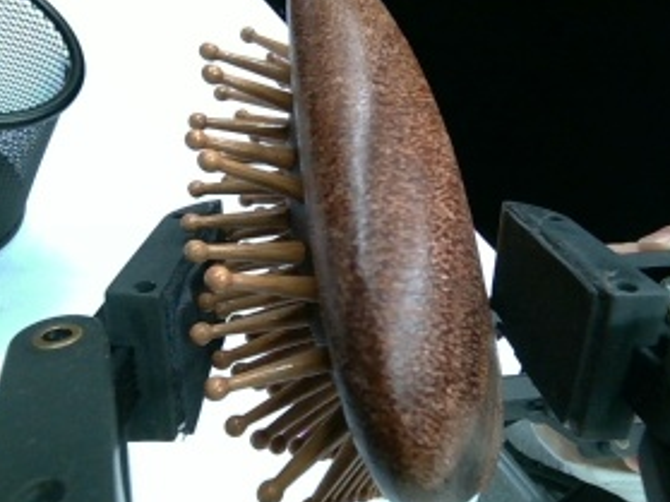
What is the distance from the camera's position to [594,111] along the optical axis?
1.021 metres

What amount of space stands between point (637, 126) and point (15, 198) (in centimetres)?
108.1

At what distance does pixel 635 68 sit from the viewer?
0.961 m

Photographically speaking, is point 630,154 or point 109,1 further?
point 630,154

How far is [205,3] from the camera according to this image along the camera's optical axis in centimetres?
47.0

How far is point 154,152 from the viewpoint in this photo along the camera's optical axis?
1.102 feet

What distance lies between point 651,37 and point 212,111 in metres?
0.895

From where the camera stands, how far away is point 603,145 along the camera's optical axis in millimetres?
1042

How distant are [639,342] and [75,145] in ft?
1.009

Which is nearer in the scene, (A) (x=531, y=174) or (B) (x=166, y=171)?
(B) (x=166, y=171)

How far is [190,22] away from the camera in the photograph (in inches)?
17.29

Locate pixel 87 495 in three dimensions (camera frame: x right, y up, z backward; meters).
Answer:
(-0.024, -0.023, -0.050)

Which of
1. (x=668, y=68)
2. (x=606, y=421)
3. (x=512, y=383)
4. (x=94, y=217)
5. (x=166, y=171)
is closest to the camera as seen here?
(x=606, y=421)

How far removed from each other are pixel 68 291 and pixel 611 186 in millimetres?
1085

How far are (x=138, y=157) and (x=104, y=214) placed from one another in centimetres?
5.4

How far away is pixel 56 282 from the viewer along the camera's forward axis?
9.94 inches

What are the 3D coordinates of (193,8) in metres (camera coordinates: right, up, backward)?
(-0.125, 0.214, -0.453)

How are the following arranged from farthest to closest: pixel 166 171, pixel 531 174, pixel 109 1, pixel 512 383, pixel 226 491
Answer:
pixel 531 174 → pixel 109 1 → pixel 166 171 → pixel 226 491 → pixel 512 383

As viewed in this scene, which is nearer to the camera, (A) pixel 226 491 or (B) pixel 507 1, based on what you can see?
(A) pixel 226 491

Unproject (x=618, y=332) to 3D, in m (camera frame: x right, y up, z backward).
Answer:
(0.042, -0.012, -0.077)

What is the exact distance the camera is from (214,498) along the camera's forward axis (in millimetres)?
244

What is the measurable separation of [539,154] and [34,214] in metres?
1.042

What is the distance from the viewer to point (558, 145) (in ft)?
3.547
